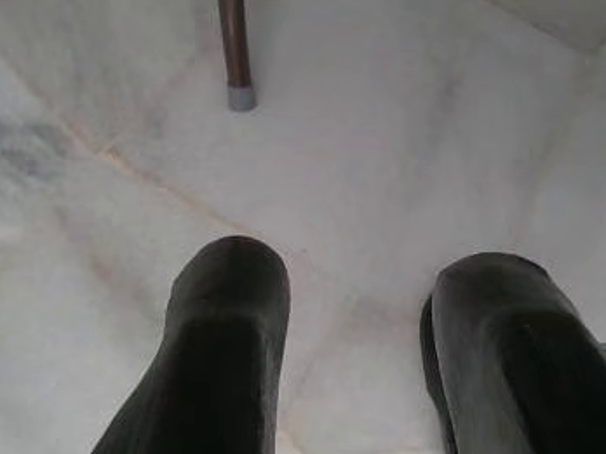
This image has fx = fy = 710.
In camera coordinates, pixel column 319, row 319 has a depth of 64.9 centimeters.
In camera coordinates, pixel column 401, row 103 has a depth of 64.4 centimeters.
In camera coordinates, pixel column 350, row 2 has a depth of 65.1 centimeters.
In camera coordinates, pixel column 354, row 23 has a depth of 65.0 centimeters.
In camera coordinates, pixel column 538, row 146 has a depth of 63.2 centimeters.
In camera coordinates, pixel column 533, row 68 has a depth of 63.5 centimeters.
